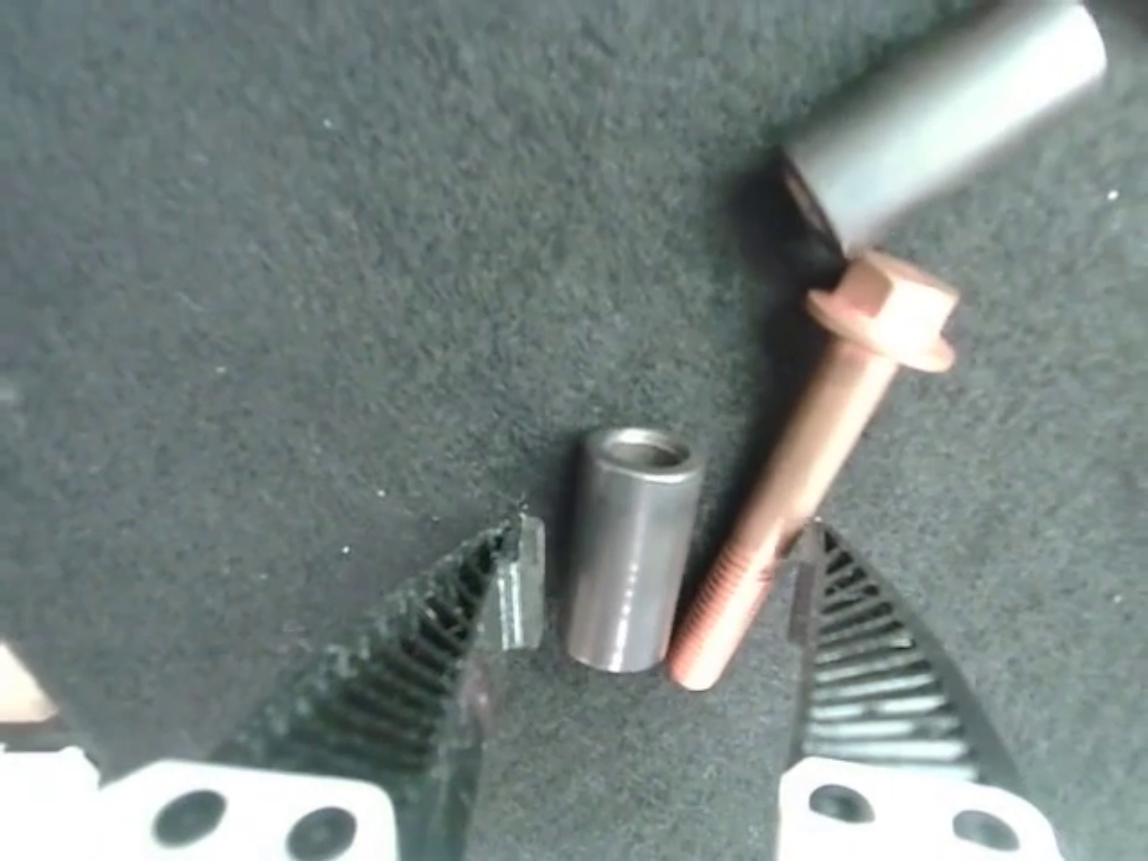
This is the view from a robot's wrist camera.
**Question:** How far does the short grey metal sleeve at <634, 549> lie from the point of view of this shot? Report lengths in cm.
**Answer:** The camera is 12.8 cm from the short grey metal sleeve at <634, 549>.

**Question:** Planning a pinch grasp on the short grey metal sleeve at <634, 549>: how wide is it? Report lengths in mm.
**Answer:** I'd put it at 19 mm.

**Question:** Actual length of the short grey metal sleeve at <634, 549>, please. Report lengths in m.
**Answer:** Around 0.041 m, longest side.

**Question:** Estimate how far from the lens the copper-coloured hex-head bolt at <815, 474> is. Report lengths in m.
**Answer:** About 0.129 m from the camera.

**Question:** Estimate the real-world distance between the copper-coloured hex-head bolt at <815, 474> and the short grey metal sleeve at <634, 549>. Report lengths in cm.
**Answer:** My estimate is 3.1 cm.

